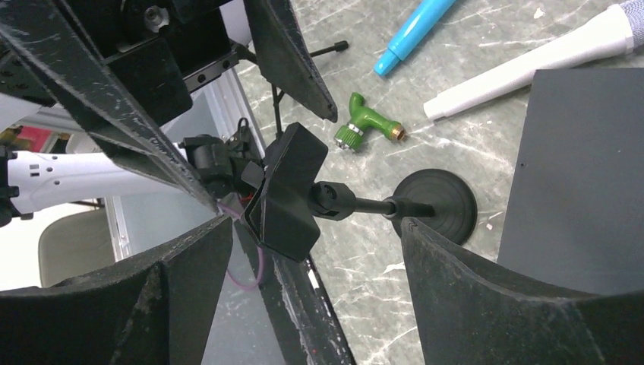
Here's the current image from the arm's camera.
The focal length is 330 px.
### What distance is point column 421, row 230 from the camera at?
Approx. 119 millimeters

### Work out how much farther point column 358, row 41 lies from the camera than point column 149, row 53 does.
Approx. 344 millimeters

### Along the viewing direction, how far away is point column 448, row 166?
Approx. 428 millimeters

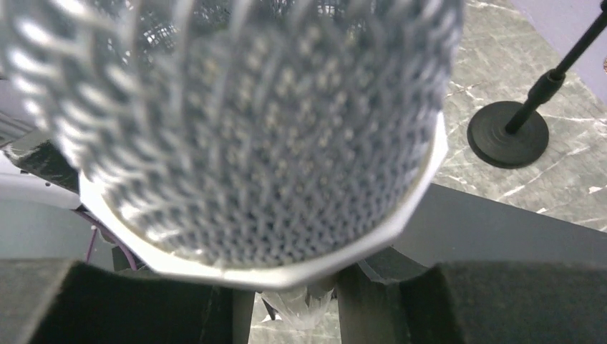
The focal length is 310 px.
### What distance is point column 315, row 267 from the camera at?
Approx. 66 millimeters

### Work out how much farther point column 172, row 244 lies from the camera than point column 491, row 319 does.
Approx. 31 millimeters

### Along the viewing direction, how far away is point column 233, row 64?
Approx. 46 millimeters

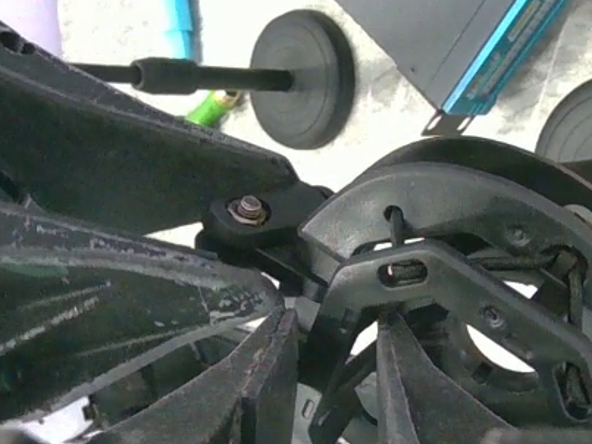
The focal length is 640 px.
### What distance is point column 323, row 137 from the camera at?
Approx. 505 millimeters

### Work out how much farther point column 241, row 112 lies from the camera than point column 253, row 412 does.
Approx. 504 millimeters

### Along the viewing direction, how far away is point column 253, row 308?
Approx. 154 millimeters

